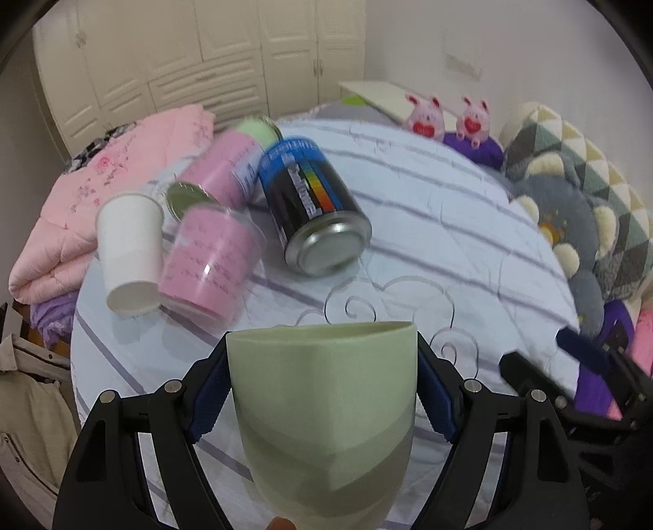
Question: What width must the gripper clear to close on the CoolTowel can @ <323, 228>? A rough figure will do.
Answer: 6 centimetres

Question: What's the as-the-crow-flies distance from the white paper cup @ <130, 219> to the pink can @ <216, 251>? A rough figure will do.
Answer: 9 centimetres

